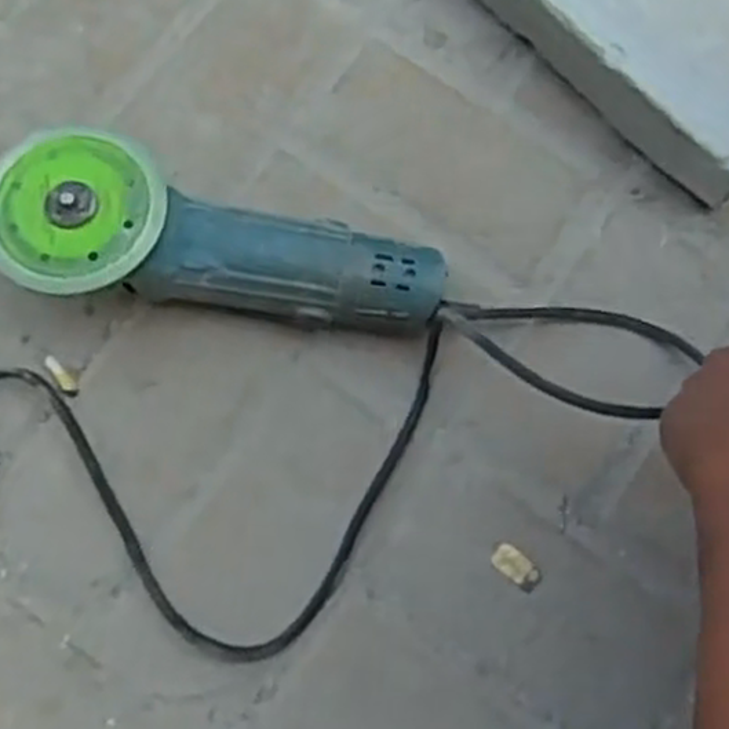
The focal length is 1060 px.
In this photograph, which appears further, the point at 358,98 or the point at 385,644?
the point at 358,98

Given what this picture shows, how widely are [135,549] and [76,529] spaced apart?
0.04 meters

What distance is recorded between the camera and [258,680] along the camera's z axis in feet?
2.24

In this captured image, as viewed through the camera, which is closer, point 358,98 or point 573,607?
point 573,607

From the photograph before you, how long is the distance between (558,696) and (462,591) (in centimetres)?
8.3

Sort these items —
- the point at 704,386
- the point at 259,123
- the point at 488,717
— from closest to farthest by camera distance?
the point at 704,386 → the point at 488,717 → the point at 259,123

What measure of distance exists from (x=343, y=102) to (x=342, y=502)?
27.9 centimetres

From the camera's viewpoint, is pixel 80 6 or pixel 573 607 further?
pixel 80 6

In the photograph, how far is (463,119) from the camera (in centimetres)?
73.8

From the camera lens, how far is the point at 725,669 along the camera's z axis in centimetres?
38.6

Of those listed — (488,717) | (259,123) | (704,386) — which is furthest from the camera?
(259,123)

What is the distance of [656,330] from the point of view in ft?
2.30

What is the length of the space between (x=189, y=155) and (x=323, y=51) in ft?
0.40

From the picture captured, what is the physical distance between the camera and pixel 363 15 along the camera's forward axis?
0.75m

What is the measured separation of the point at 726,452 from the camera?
0.43 metres

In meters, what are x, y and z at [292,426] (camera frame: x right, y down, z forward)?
(-0.044, 0.037, 0.705)

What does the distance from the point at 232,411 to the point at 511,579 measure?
206 millimetres

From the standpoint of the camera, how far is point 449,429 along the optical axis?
2.285ft

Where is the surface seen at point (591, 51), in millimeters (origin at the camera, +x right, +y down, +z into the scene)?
(150, -206, 670)

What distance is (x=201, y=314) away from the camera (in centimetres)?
70.9

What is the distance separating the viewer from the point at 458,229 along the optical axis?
72.5cm

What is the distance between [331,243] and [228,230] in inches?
2.52

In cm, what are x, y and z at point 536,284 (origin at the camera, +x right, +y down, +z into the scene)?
(11.8, -5.5, 71.9)
